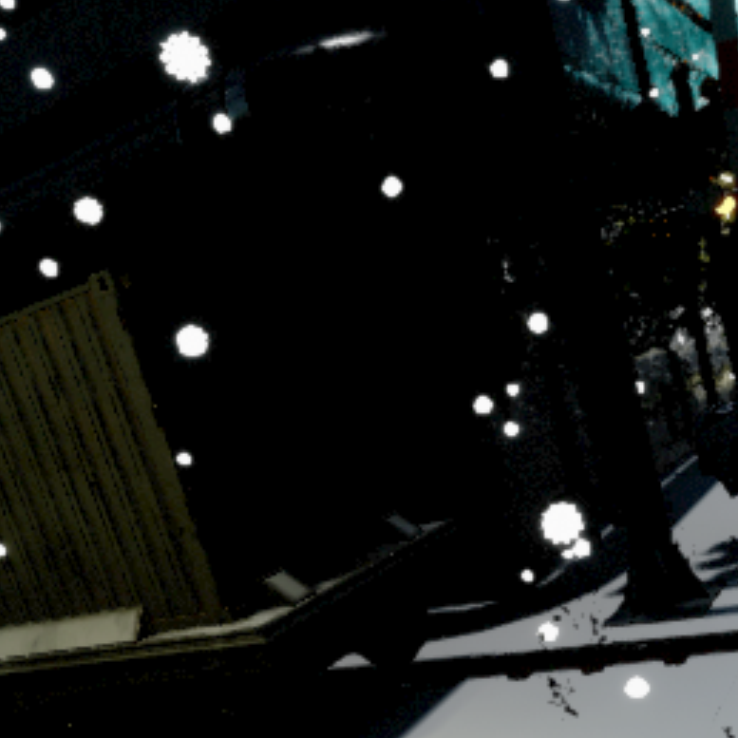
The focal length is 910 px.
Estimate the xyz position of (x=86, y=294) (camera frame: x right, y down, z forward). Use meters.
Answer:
(-1.94, -0.43, 7.28)

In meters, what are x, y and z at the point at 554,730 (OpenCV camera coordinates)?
(1.40, 2.78, 6.53)

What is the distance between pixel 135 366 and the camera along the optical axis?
277 inches

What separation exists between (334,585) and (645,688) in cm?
263

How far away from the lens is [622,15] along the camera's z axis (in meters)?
20.1

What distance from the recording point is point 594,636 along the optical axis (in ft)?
27.6

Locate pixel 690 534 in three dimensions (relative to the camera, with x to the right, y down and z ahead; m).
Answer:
(4.21, 2.15, 11.30)

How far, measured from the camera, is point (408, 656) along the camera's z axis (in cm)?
885

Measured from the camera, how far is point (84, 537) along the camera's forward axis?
25.5 ft

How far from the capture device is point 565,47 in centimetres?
1682

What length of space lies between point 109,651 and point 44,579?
105cm

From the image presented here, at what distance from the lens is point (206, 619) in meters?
7.17

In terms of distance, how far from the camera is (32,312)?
299 inches

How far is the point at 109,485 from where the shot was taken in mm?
7541
